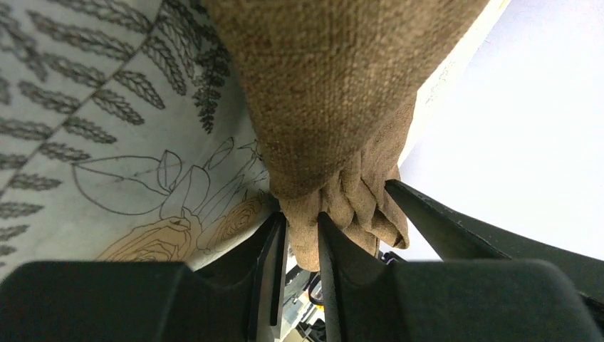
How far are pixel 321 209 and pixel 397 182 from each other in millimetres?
66

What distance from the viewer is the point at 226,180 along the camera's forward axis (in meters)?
0.092

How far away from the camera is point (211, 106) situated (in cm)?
6.7

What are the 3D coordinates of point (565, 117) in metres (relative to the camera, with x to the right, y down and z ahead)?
(0.494, -0.106, 0.571)

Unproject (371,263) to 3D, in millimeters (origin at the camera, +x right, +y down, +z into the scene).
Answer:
(18, 24, 81)

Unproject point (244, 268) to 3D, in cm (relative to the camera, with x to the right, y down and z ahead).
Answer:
(-1.5, 2.4, 7.7)

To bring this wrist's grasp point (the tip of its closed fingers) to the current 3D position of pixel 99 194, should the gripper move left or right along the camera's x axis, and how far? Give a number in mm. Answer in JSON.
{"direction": "left", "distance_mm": 36}

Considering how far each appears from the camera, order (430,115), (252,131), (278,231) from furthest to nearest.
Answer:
(430,115)
(278,231)
(252,131)

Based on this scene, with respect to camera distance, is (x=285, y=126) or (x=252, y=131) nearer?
(x=285, y=126)

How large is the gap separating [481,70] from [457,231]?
605 mm

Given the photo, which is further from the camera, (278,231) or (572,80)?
(572,80)

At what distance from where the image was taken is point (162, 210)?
0.245ft

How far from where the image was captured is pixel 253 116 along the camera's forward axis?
0.069 metres

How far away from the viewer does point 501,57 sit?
1.957 feet

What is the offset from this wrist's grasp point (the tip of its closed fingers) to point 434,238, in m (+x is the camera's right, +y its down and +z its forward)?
(0.071, 0.015, 0.011)

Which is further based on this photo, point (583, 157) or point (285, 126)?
point (583, 157)

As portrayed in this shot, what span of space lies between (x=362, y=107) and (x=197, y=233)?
6.4 cm

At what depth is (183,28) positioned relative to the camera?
0.166 feet

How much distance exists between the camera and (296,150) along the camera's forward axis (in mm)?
75

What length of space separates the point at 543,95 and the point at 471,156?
0.168m

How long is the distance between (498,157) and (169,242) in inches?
28.10

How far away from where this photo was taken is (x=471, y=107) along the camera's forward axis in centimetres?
64.1

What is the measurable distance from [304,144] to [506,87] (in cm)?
68.9

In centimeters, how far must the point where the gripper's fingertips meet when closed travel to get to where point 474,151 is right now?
63.4

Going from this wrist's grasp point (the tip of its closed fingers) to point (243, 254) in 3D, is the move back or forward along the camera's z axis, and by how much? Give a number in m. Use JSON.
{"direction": "back", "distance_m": 0.061}

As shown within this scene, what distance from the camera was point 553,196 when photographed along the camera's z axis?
60.6cm

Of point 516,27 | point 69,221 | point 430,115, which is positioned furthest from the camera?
point 516,27
